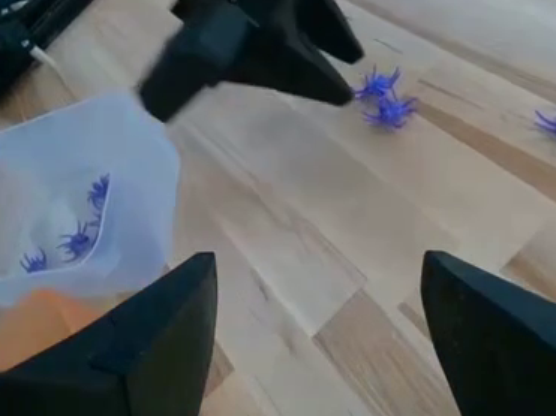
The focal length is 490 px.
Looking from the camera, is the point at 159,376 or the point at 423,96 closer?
the point at 159,376

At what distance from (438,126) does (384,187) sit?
47mm

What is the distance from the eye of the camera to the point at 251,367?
0.27 m

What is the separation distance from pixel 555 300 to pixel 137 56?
15.39 inches

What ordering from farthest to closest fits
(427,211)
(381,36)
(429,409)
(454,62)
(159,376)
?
1. (381,36)
2. (454,62)
3. (427,211)
4. (429,409)
5. (159,376)

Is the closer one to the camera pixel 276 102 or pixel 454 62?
pixel 454 62

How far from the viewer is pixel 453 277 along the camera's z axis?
90 mm

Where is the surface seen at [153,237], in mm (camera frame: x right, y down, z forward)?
(-80, 19, 315)

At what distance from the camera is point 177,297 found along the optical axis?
8.1 cm

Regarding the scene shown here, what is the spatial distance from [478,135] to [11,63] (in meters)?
0.49

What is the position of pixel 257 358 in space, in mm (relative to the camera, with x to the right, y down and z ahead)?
(-12, 82, 270)

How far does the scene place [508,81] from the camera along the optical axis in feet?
0.88

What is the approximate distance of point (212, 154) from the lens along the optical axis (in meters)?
0.35

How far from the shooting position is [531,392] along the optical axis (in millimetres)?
69

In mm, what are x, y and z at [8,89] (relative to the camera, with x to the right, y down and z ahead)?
(-303, -134, 539)

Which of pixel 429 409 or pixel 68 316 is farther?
pixel 68 316

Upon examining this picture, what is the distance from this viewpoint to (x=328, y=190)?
293mm

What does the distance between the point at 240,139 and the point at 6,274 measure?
0.750 ft

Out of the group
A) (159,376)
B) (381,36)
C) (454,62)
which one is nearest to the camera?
(159,376)

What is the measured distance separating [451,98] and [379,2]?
10.3 cm

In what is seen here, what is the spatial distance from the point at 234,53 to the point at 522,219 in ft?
0.52

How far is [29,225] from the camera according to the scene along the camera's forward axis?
1.357 feet

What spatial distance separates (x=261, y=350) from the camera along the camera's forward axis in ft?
0.89
